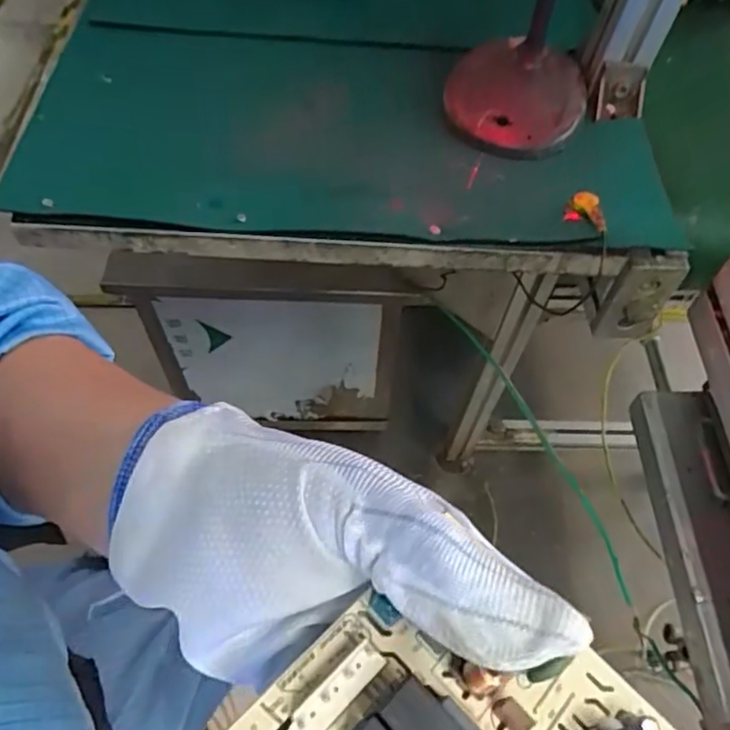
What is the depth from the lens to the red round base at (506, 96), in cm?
48.3
